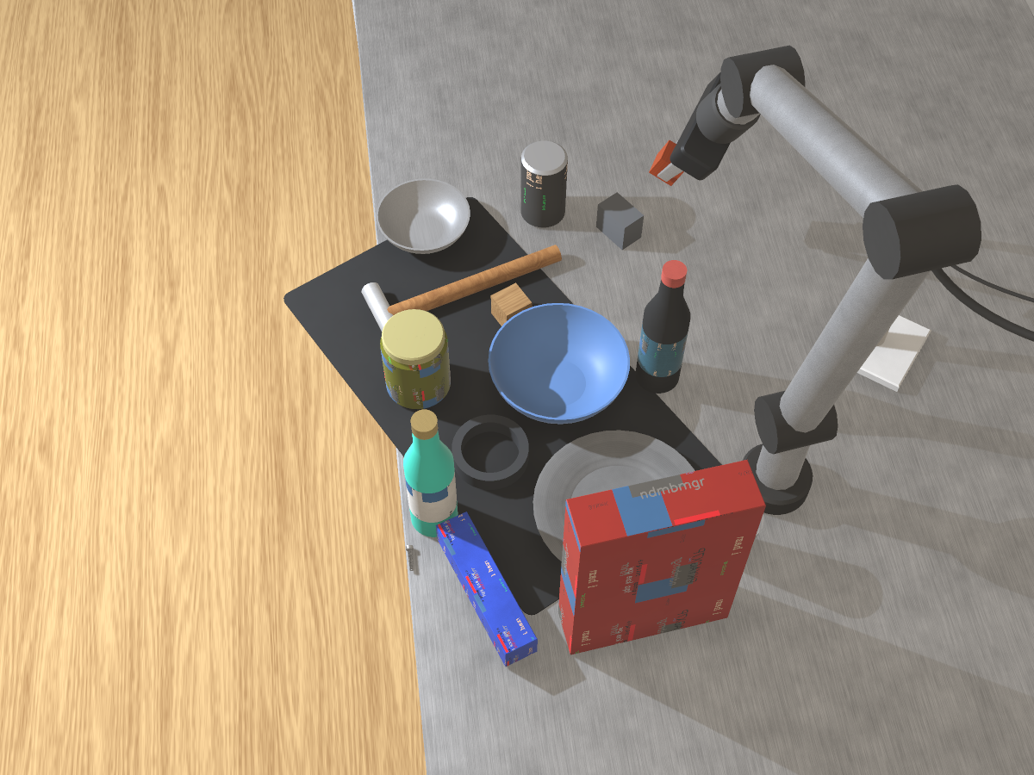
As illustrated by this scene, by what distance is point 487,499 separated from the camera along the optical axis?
1.673 m

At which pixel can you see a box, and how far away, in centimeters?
(487, 589), 156.1 centimeters

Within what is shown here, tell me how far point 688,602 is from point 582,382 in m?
0.378

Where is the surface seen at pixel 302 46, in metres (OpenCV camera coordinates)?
(-0.551, -0.876, 3.340)

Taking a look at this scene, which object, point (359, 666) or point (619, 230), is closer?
point (619, 230)

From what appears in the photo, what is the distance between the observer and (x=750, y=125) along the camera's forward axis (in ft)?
5.188

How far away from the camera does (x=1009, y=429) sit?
1.735 meters

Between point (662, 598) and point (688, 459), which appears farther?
point (688, 459)

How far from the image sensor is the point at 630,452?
1.700 meters

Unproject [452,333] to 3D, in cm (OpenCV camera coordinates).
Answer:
(-9.0, -7.5, 181.6)

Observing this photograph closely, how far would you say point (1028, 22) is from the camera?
2.170 m

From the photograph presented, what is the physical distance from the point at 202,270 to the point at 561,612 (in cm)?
166.3

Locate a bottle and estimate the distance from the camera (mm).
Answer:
(429, 475), 1520 mm

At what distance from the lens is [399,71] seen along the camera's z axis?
2103mm

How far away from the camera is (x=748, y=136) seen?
6.649 ft

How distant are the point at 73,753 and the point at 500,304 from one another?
1.218 metres

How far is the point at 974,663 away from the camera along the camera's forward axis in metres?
1.555

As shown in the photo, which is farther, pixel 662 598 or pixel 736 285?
pixel 736 285

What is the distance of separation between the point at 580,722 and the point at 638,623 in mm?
132
